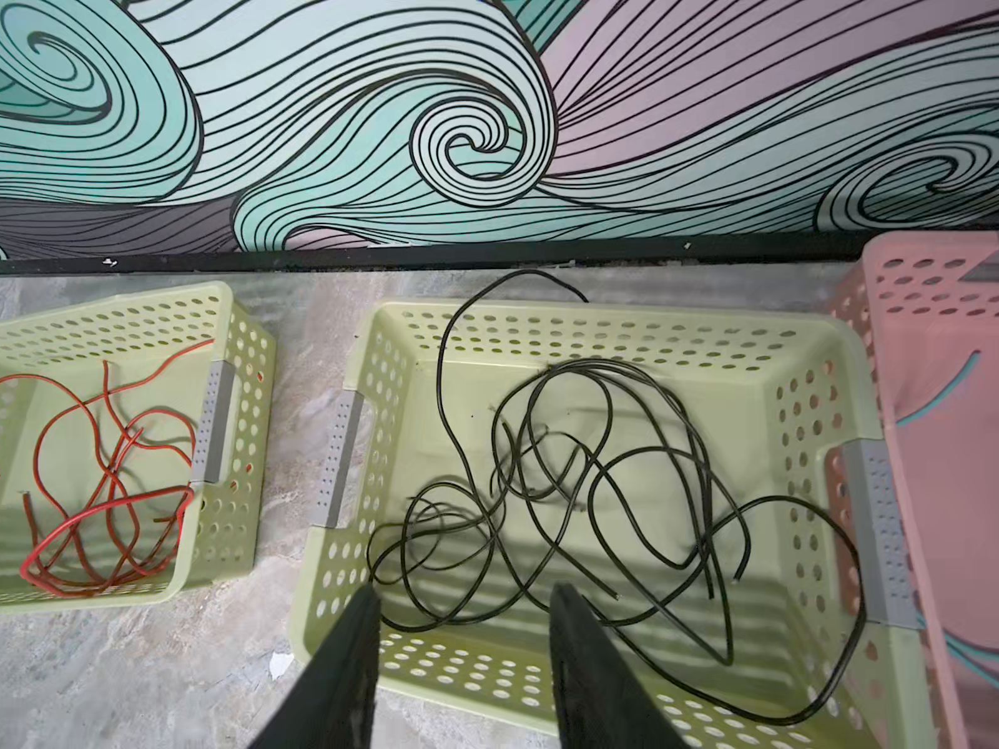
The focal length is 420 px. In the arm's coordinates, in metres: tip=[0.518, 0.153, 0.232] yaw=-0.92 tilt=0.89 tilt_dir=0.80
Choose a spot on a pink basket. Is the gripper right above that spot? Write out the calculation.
Pink basket: pixel (951, 334)
Spot straight below the gripper: (512, 580)
Error right in the picture ≈ 0.308 m
Error up in the picture ≈ 0.144 m
Picture right, in the arm's axes = (cos(yaw), sin(yaw)) = (cos(-0.92), sin(-0.92)) = (0.606, -0.796)
Picture up, in the arm's axes = (-sin(yaw), cos(yaw)) = (0.796, 0.606)
Move = error right × picture right + error up × picture up = 0.308 × (0.606, -0.796) + 0.144 × (0.796, 0.606) = (0.301, -0.158) m
Target = tip + move = (0.518, 0.153) + (0.301, -0.158) = (0.819, -0.005) m
Length of the move = √(0.301² + (-0.158)²) = 0.340 m
Lined up (within 0.02 m)? 0.340 ≥ 0.02, so no
